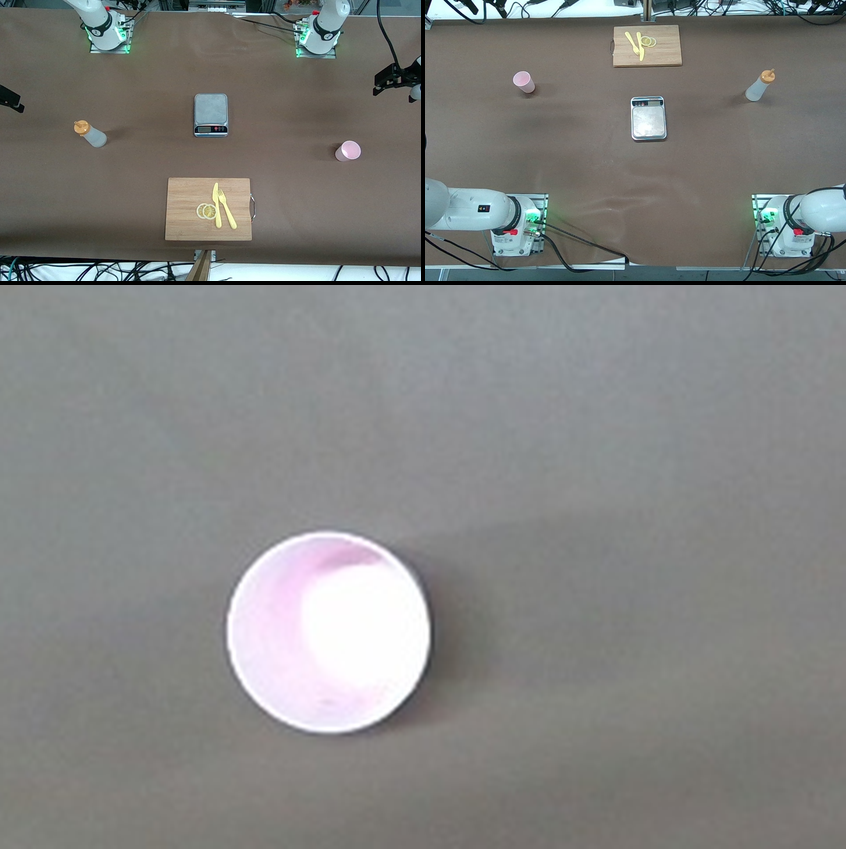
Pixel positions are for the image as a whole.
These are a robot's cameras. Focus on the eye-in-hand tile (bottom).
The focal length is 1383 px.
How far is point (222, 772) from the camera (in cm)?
60.7
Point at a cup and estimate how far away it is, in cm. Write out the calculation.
Pixel: (329, 633)
Edges: (256, 561), (399, 704)
Apparent size = √((399 - 256)² + (704 - 561)²) = 202 px
Actual size ≈ 8.5 cm
Depth = focal length × actual size / apparent size = 1383 × 8.5 / 202 = 58.2 cm
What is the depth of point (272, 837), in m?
0.611
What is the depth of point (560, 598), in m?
0.602
